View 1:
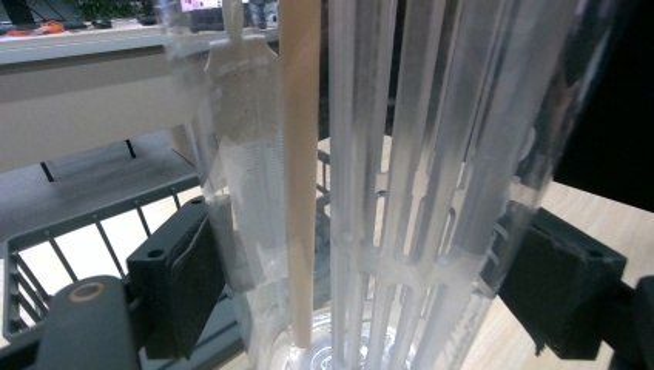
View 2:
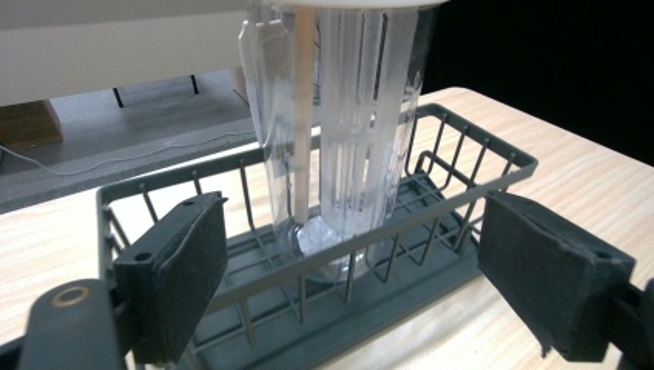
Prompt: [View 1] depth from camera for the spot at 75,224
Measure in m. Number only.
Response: 0.23

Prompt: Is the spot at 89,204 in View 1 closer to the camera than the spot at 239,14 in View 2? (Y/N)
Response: N.

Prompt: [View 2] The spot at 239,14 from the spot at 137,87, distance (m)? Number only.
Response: 1.16

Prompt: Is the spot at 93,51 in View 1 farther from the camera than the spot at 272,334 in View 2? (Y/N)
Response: Y.

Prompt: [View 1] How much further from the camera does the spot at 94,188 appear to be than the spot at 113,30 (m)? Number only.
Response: 0.43

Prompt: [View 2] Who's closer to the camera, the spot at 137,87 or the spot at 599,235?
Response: spot at 599,235

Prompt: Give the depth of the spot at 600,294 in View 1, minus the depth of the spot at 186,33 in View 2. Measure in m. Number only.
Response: -1.29

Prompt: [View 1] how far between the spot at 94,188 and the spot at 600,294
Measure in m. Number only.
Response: 2.16

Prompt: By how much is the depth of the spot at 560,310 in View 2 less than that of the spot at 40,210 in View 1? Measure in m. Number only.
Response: 1.54

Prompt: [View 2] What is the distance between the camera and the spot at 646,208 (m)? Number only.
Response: 0.33

